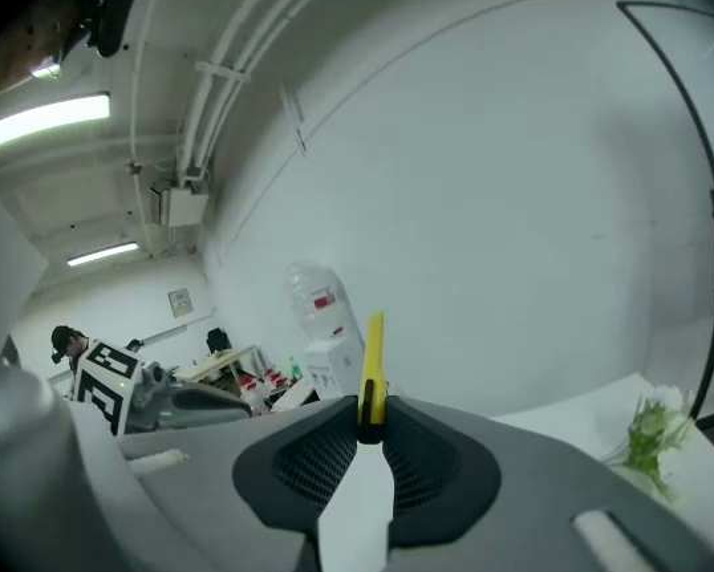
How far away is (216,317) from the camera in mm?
4151

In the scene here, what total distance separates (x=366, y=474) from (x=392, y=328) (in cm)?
76.9

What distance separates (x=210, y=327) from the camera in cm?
428.9

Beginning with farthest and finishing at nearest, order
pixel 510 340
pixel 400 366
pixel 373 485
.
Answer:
pixel 400 366 → pixel 510 340 → pixel 373 485

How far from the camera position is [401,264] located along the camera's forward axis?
0.938 meters

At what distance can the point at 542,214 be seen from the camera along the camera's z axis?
0.512 m

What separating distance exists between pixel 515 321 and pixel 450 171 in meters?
0.652

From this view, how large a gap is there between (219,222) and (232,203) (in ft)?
2.105

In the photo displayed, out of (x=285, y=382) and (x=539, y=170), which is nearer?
(x=539, y=170)

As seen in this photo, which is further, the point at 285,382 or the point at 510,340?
the point at 285,382

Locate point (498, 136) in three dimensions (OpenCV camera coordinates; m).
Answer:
(0.496, -0.562, 0.537)

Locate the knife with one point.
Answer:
(372, 362)

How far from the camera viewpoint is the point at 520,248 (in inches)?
23.12

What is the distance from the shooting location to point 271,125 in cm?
136.3

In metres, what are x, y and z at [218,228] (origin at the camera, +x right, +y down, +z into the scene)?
(-2.000, -0.836, 2.596)

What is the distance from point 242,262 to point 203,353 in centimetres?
366.9

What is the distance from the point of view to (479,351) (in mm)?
762

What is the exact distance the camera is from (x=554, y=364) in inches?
21.49
